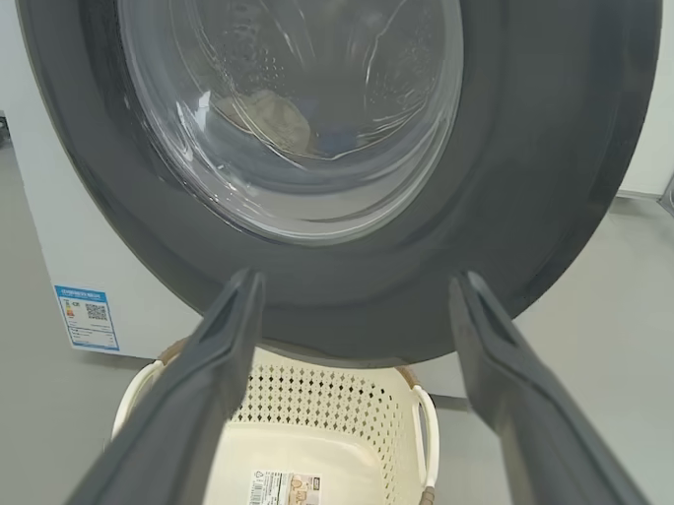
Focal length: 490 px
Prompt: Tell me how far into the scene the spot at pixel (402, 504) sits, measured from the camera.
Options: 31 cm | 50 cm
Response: 50 cm

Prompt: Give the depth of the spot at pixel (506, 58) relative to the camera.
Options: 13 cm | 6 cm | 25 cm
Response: 25 cm

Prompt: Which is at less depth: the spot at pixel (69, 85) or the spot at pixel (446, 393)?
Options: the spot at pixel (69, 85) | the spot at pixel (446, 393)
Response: the spot at pixel (69, 85)

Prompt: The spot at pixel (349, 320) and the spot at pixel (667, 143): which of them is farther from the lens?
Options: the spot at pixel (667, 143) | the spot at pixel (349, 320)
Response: the spot at pixel (667, 143)

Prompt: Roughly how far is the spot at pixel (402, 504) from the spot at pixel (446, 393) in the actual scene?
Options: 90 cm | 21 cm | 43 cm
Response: 21 cm

